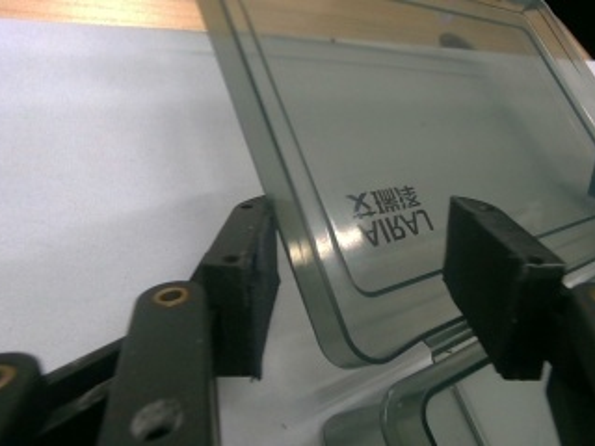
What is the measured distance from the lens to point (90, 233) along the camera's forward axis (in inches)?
3.98

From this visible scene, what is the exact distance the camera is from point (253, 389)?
0.099 m

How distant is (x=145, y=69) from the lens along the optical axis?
13.2cm

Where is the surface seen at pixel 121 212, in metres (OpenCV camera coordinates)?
(-0.045, -0.003, 0.107)

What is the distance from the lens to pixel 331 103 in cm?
16.4

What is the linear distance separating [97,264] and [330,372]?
0.204 ft

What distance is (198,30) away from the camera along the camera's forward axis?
0.147 metres

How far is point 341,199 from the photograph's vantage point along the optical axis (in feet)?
0.438

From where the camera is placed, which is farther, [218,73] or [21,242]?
[218,73]

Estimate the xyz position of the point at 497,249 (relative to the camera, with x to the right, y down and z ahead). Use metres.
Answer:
(0.039, 0.005, 0.077)

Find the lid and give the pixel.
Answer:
[409,147]

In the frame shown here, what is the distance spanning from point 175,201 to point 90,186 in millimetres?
21

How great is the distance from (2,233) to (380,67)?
6.41 inches

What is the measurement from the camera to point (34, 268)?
3.65 inches

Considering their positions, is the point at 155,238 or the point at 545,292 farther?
the point at 155,238

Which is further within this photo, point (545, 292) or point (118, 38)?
point (118, 38)

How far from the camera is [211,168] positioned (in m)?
0.124
